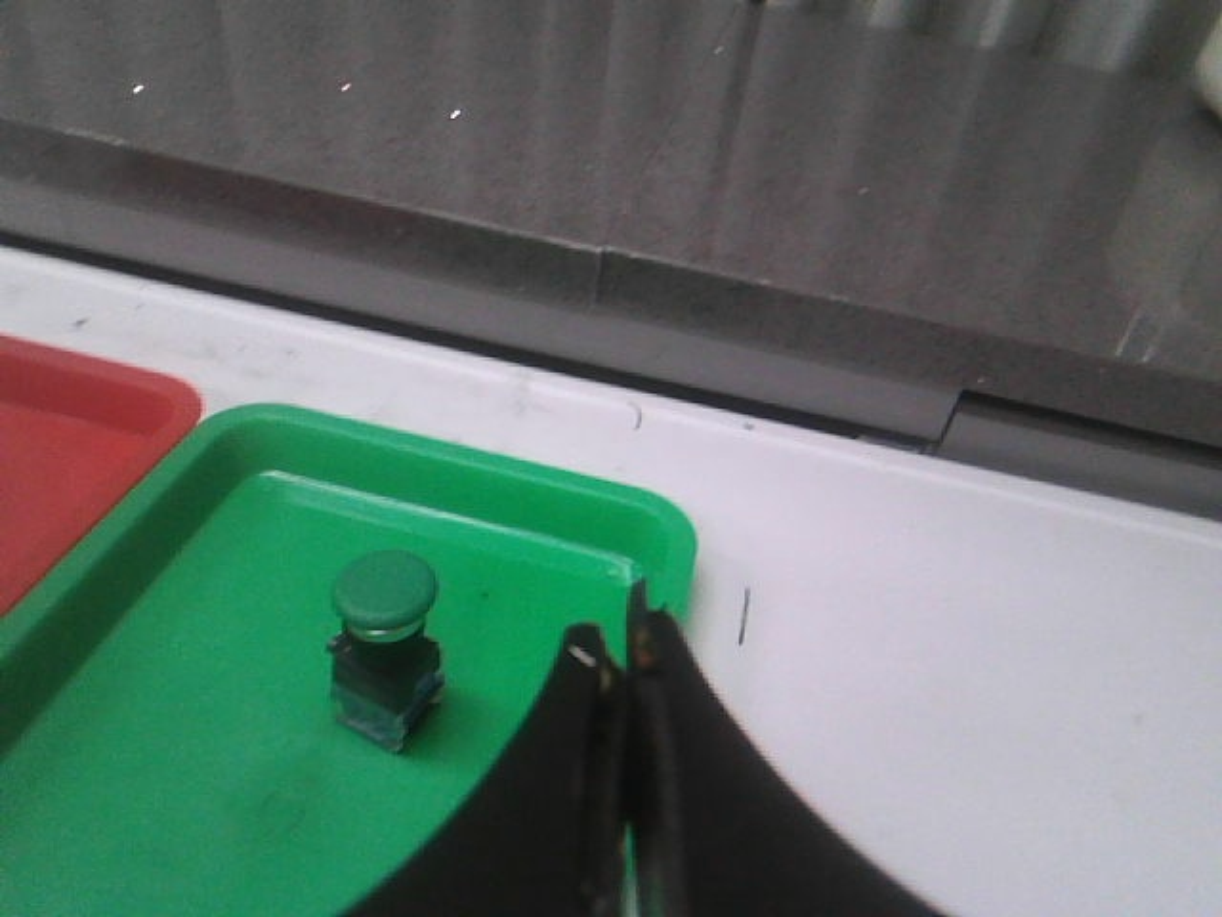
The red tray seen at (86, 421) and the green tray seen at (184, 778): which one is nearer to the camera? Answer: The green tray.
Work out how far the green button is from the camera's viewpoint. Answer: 35 cm.
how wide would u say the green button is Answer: 4 cm.
